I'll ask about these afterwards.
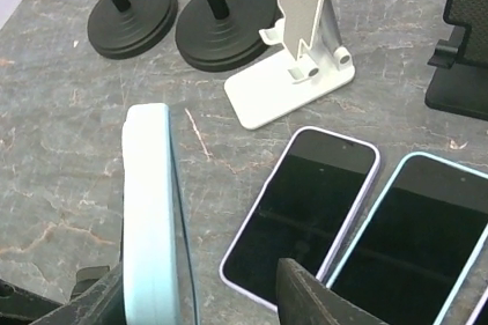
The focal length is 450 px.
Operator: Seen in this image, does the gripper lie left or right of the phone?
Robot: left
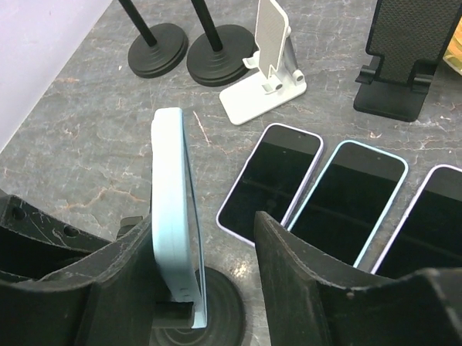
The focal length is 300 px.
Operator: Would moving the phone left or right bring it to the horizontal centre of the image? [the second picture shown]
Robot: left
